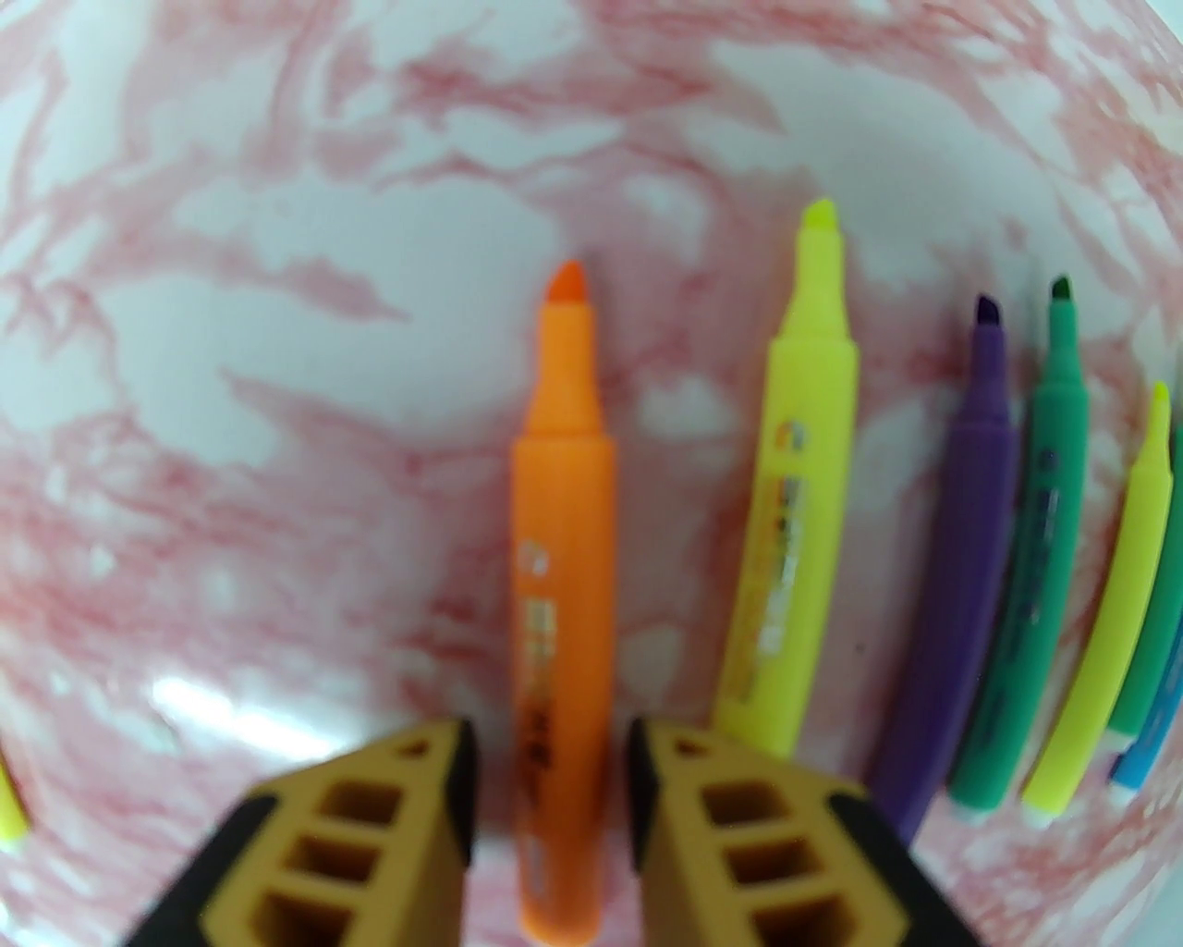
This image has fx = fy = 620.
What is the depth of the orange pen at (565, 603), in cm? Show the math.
True span ≈ 1.4 cm
Edges: (514, 603), (613, 603)
Apparent span = 613 - 514 = 99 px
Depth = focal length · true span / apparent span = 620 · 1.4 / 99 = 8.8 cm
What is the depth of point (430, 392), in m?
0.096
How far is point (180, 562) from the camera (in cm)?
9.4
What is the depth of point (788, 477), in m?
0.087
